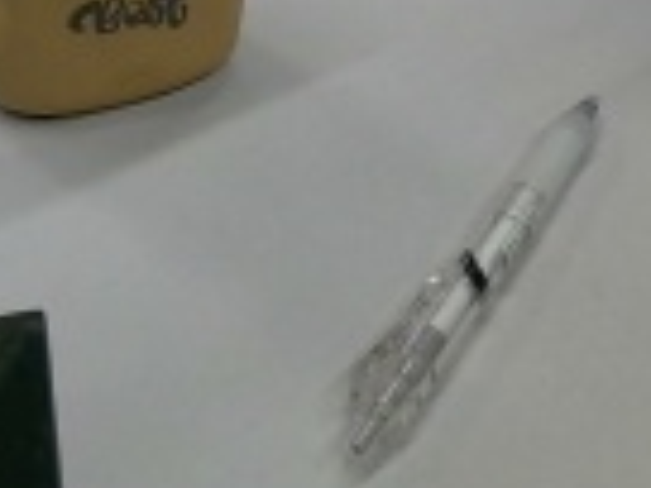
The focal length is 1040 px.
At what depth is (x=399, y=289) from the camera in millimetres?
253

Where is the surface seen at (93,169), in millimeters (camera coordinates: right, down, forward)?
(-60, -19, 274)

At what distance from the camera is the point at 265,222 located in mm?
266

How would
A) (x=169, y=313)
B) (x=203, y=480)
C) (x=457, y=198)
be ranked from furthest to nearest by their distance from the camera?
(x=457, y=198) > (x=169, y=313) > (x=203, y=480)

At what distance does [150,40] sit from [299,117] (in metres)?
0.047

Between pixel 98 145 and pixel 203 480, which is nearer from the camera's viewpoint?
pixel 203 480

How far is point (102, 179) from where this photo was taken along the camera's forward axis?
27.2 cm

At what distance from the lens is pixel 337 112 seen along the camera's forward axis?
11.88 inches

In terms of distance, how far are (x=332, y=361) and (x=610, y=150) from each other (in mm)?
118

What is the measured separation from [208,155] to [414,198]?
5.7cm

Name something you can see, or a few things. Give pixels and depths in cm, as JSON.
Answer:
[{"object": "pen", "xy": [466, 279], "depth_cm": 24.6}]

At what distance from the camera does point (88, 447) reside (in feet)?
0.695

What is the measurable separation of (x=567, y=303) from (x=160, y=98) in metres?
0.129

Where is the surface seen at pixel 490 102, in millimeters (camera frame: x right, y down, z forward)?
(50, -42, 312)

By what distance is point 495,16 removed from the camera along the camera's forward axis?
0.347 m

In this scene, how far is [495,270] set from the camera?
0.251 meters

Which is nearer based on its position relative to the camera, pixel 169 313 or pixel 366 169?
pixel 169 313

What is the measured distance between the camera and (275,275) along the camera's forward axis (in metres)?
0.252
